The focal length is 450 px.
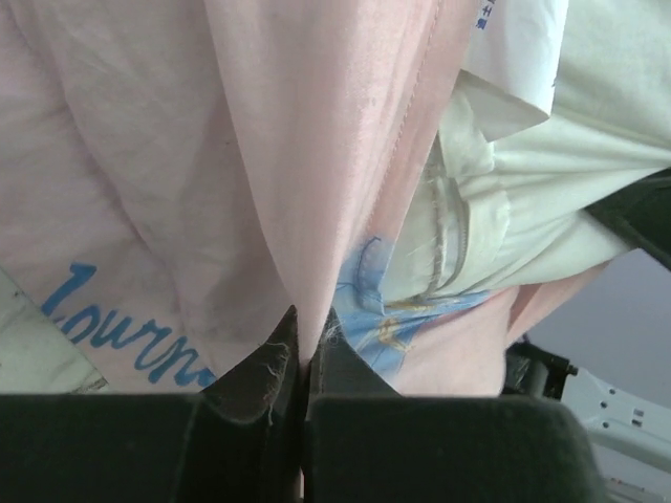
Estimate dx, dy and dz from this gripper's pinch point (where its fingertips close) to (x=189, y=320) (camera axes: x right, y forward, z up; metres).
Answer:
(-0.056, 0.049, -0.010)

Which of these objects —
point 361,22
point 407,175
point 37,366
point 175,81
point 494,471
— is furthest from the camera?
point 37,366

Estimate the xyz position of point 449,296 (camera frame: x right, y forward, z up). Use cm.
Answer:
(3.9, 15.7, -1.5)

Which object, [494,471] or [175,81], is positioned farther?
[175,81]

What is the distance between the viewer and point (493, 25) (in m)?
0.100

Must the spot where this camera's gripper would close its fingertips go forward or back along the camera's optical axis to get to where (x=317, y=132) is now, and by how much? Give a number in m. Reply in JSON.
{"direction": "back", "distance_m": 0.046}

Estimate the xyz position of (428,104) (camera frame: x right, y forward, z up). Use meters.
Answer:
(0.022, 0.107, 0.035)

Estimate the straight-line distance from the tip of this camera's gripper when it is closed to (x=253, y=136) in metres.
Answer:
0.061

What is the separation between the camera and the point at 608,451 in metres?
0.421

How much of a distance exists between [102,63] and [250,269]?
88 millimetres

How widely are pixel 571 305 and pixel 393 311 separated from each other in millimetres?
691

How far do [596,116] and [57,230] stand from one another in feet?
0.615

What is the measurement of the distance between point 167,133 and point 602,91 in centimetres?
13.7

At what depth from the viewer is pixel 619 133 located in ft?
0.437

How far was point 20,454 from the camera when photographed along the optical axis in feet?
0.101

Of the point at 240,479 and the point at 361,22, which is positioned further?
the point at 361,22

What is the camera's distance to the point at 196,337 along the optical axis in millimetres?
203

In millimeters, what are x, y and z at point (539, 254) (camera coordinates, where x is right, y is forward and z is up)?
(73, 162, -1)

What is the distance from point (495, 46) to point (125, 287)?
0.167m

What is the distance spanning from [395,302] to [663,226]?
103mm

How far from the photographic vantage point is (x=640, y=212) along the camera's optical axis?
161 millimetres

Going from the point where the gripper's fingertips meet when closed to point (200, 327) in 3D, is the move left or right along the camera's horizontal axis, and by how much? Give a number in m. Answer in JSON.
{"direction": "left", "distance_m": 0.051}

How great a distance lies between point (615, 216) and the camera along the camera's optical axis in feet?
0.529

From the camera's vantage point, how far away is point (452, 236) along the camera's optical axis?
13.7cm

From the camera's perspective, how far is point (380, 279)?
135 millimetres

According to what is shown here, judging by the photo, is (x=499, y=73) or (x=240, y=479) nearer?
(x=240, y=479)

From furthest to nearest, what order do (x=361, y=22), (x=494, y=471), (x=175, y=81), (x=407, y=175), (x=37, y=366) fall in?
(x=37, y=366), (x=175, y=81), (x=407, y=175), (x=361, y=22), (x=494, y=471)
